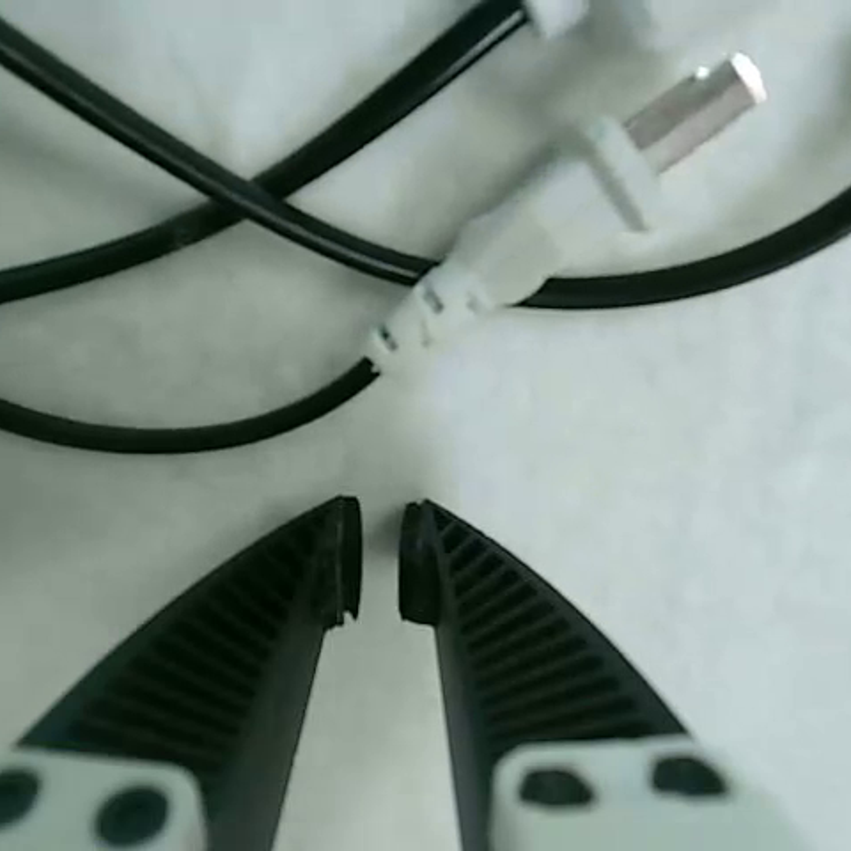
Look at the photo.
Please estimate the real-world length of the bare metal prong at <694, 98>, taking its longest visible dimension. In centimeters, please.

About 1.5 cm.

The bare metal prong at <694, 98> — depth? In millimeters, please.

About 85 mm.

